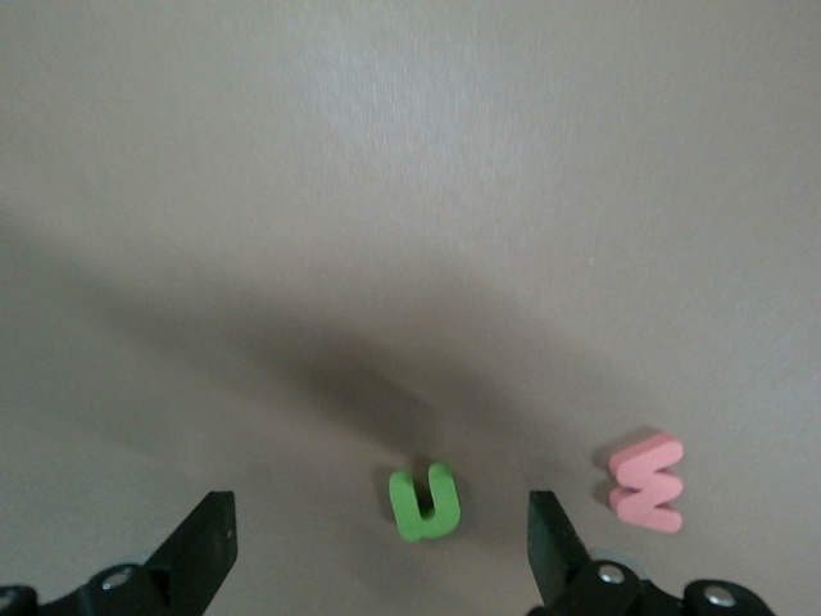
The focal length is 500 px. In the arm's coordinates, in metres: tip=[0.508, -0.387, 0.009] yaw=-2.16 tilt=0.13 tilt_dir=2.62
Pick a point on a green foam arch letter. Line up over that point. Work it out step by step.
Green foam arch letter: at (444, 516)
Spot straight below the gripper: (385, 472)
Offset right in the picture ~ 0.021 m
Offset up in the picture ~ -0.014 m
Picture right, in the arm's axes = (cos(yaw), sin(yaw)) = (cos(-2.16), sin(-2.16)) = (-0.556, -0.831)
Picture up, in the arm's axes = (-sin(yaw), cos(yaw)) = (0.831, -0.556)
Move = offset right * picture right + offset up * picture up = 0.021 * (-0.556, -0.831) + (-0.014) * (0.831, -0.556) = (-0.023, -0.010) m
Goal = tip + move = (0.508, -0.387) + (-0.023, -0.010) = (0.485, -0.397) m
Length of the move = sqrt((-0.023)**2 + (-0.010)**2) = 0.025 m
Lined up already (within 0.02 m)? 0.025 >= 0.02, so no
